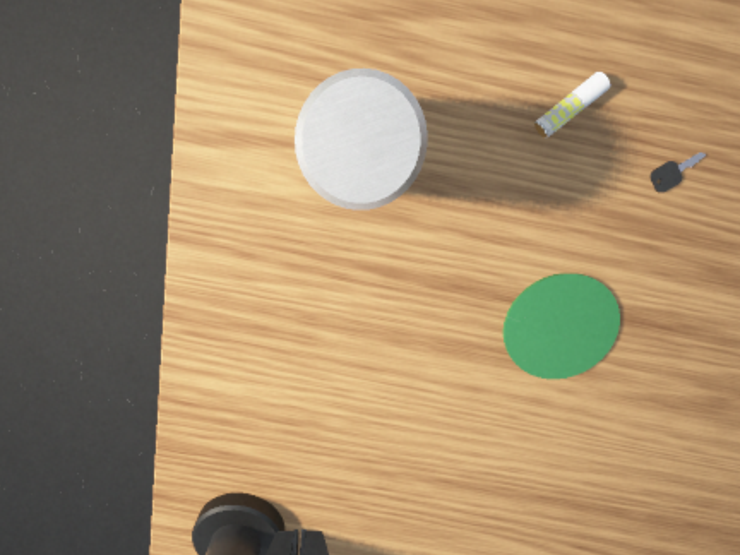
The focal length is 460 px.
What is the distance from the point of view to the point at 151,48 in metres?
1.000

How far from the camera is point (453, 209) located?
362 mm

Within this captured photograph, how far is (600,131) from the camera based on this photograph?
0.350 meters

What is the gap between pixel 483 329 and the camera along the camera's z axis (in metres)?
0.389

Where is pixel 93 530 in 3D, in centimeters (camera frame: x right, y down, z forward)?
(-87.5, 79.9, 133.5)

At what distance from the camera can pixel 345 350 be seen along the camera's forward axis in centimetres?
39.0

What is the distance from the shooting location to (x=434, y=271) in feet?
1.227

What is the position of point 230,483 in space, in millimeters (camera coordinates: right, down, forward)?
(-137, 203, 424)

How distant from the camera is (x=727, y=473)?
434mm

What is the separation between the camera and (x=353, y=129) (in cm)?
22.8

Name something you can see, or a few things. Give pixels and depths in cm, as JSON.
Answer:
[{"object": "key", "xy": [672, 173], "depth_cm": 35.7}, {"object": "battery", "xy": [572, 105], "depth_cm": 33.1}, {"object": "coaster", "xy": [560, 326], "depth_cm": 38.5}, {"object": "can", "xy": [360, 139], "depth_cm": 22.9}]
